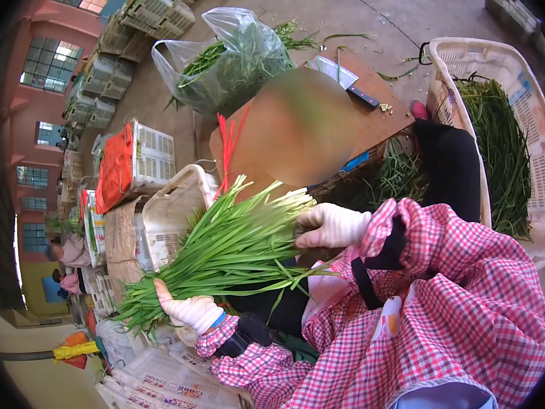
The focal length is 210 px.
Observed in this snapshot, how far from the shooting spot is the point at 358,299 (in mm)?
401

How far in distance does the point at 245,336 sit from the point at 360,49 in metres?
1.210

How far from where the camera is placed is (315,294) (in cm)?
44.3

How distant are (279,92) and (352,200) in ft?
1.554

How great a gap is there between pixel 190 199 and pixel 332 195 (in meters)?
0.670

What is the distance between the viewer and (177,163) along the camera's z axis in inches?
56.73

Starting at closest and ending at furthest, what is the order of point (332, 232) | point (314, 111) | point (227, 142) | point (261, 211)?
point (332, 232), point (261, 211), point (314, 111), point (227, 142)

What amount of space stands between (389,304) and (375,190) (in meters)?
0.535

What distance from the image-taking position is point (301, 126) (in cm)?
58.6

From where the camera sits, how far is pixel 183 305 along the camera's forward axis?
0.300m

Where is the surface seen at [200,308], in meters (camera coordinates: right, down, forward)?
(-0.118, 0.170, 0.299)

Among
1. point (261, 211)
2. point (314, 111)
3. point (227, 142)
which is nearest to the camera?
point (261, 211)

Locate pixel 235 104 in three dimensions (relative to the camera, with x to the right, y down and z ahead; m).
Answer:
(-0.169, -0.454, 0.867)

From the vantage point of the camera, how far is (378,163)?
2.376 feet

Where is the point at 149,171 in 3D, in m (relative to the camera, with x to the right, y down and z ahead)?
(-0.778, -0.203, 1.155)

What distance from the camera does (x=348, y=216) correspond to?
0.299m

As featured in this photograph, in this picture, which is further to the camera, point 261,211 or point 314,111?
point 314,111

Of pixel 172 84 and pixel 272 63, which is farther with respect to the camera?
pixel 172 84

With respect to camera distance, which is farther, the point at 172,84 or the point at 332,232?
the point at 172,84

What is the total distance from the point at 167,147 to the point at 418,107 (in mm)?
1536

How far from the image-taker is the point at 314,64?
56.3cm

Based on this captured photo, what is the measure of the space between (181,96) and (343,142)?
83.1cm

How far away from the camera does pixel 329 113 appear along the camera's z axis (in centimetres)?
54.9
